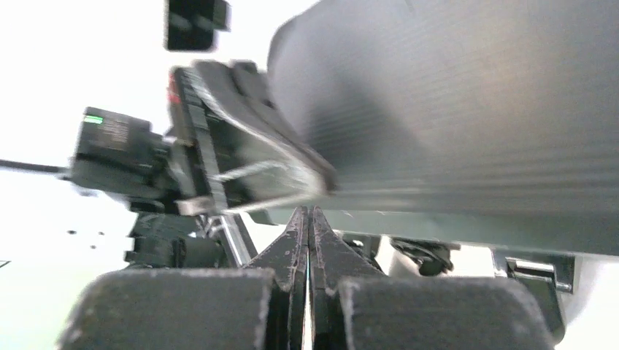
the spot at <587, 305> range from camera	170mm
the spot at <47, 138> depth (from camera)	579mm
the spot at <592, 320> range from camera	167mm
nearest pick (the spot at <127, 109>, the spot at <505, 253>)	the spot at <505, 253>
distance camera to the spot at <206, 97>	199mm
